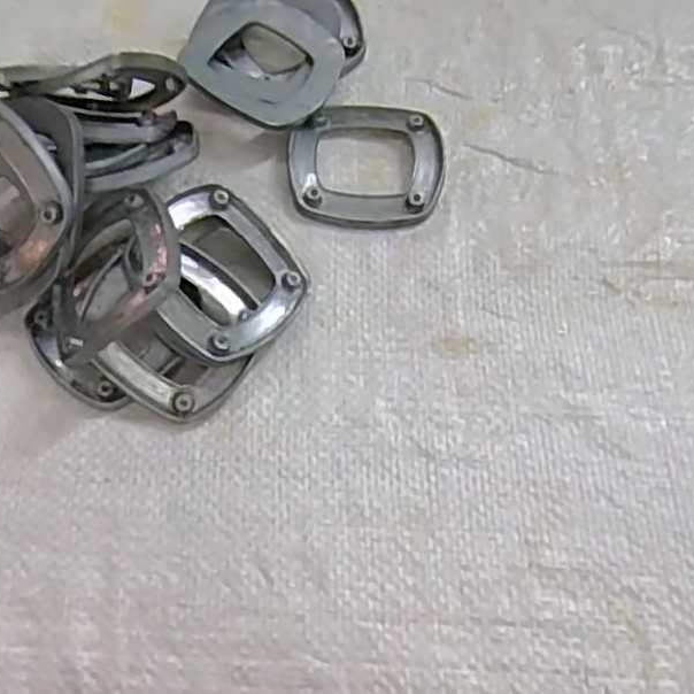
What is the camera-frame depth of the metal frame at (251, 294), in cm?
28.5
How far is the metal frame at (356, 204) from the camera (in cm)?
32.0
